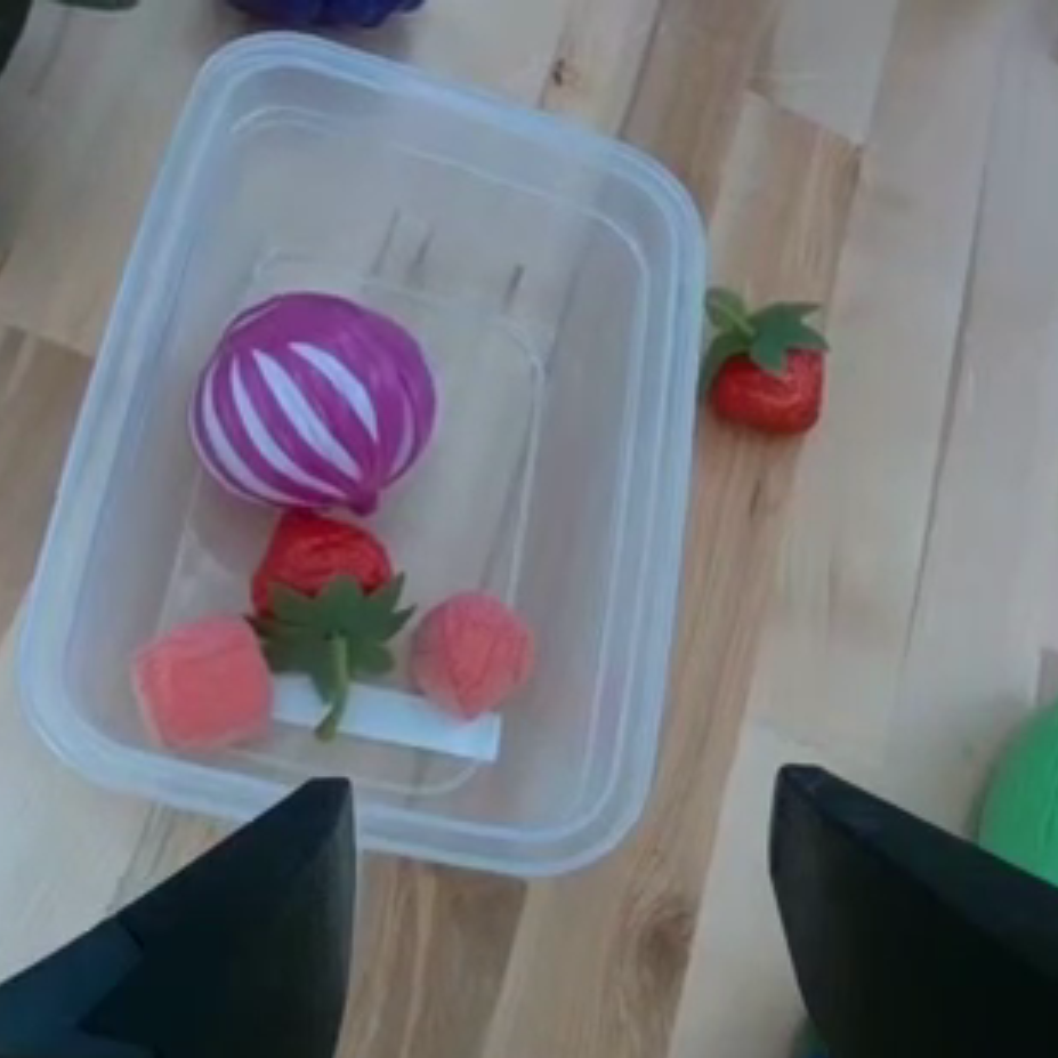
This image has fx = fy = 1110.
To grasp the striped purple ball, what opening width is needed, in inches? 1.9 inches.
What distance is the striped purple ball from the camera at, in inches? 8.9 inches.
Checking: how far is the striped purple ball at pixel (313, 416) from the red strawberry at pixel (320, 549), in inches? 1.2 inches.
